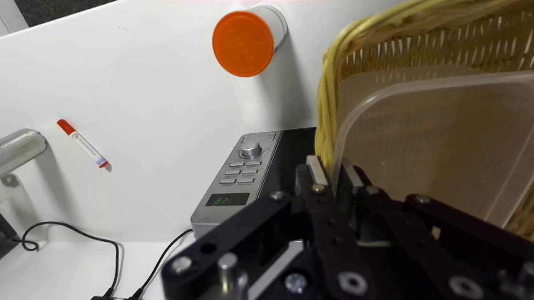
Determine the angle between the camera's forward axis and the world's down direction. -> 32 degrees
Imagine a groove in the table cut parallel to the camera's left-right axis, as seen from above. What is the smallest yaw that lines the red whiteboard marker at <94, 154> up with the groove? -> 52 degrees
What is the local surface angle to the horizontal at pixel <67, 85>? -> 0 degrees
